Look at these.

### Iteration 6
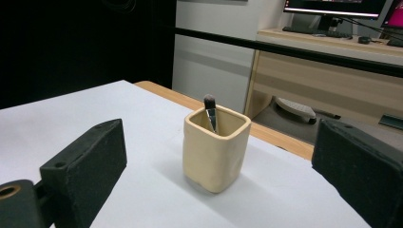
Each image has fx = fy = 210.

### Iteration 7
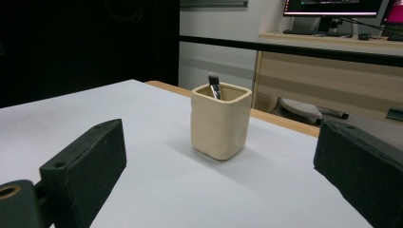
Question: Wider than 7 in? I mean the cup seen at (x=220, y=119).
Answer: no

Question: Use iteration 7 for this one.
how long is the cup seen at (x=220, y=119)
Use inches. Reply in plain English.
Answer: The span of the cup seen at (x=220, y=119) along its longest direction is 5.3 in.

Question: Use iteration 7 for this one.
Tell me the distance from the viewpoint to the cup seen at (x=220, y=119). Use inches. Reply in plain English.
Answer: From the lens, the cup seen at (x=220, y=119) is about 11.8 in away.

